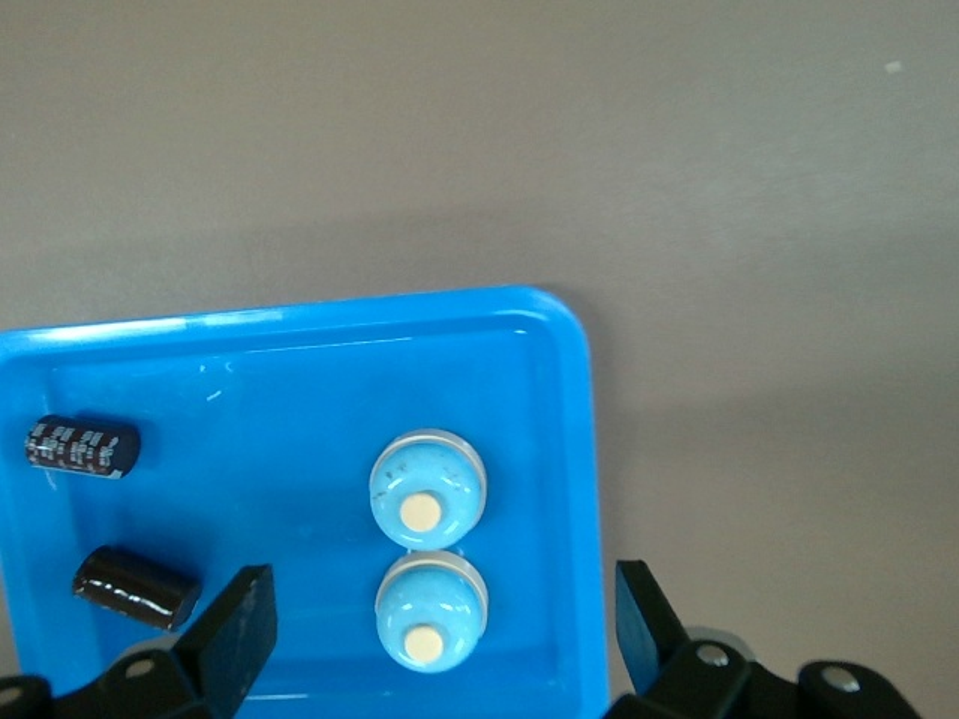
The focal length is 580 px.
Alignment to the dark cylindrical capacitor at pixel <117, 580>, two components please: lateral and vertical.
Left 19.2 cm, then down 8.0 cm.

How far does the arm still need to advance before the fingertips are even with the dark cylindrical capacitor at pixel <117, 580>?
~15.1 cm.

